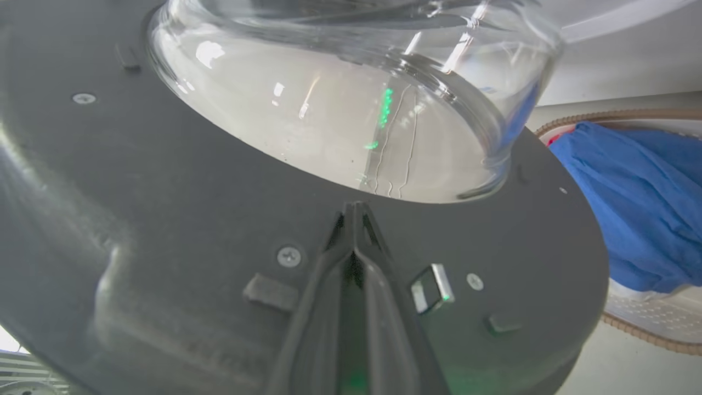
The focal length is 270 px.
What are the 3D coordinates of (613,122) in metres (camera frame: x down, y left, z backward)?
(-0.088, -0.331, -0.325)

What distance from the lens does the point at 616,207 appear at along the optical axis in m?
0.329

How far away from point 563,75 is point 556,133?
83mm

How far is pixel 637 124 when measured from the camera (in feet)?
1.005

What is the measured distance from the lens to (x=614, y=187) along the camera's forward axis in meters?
0.328

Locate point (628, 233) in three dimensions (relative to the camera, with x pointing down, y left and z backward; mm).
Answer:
(51, -349, -321)

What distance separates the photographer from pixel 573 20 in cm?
27.9

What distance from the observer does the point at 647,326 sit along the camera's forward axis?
27.3 centimetres

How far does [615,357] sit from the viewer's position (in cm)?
38.3

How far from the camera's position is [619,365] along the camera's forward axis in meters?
0.376

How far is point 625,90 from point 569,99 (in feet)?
0.285

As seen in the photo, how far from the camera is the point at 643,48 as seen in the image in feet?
0.894

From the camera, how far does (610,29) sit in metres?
0.264

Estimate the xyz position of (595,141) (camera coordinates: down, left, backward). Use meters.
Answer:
(-0.066, -0.316, -0.335)
